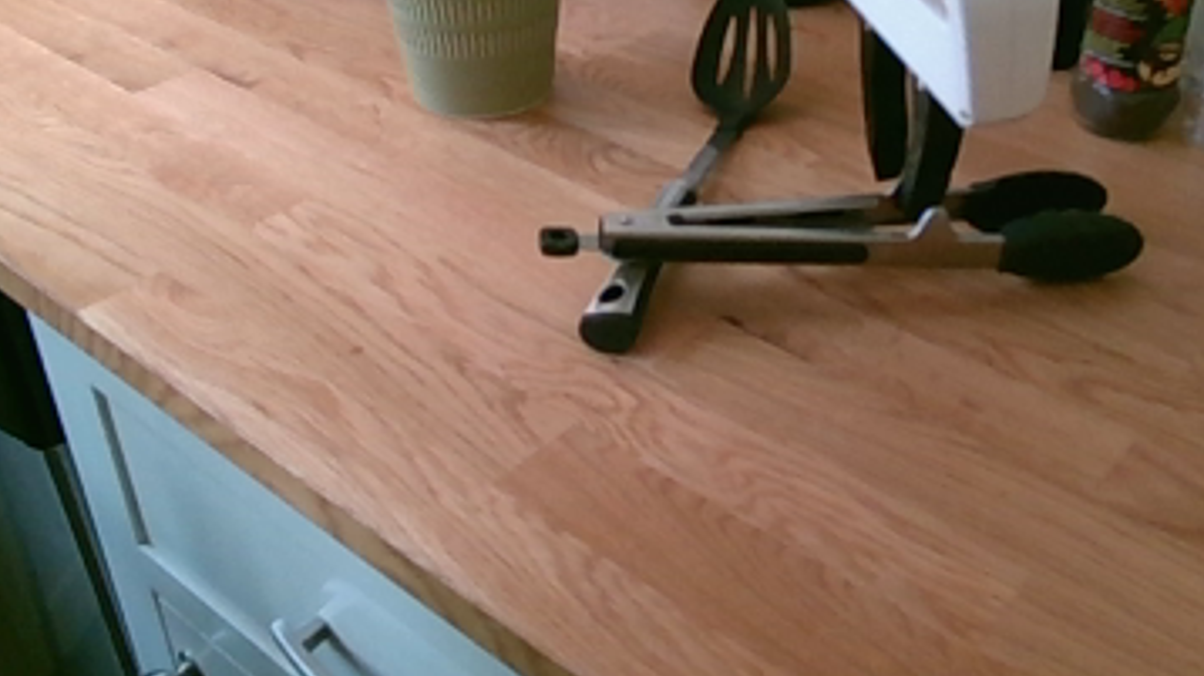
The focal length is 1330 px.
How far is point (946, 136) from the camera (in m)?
0.636
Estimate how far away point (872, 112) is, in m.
0.704
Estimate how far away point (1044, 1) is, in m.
0.549
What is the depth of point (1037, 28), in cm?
55.2
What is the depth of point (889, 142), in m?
0.717
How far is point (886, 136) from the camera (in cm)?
71.4
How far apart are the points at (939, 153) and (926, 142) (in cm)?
1.1
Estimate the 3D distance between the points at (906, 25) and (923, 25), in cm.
2.0
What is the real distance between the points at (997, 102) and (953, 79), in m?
0.022
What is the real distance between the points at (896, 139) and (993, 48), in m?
0.170
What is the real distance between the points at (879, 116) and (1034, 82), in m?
0.150
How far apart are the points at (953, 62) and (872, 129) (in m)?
0.143
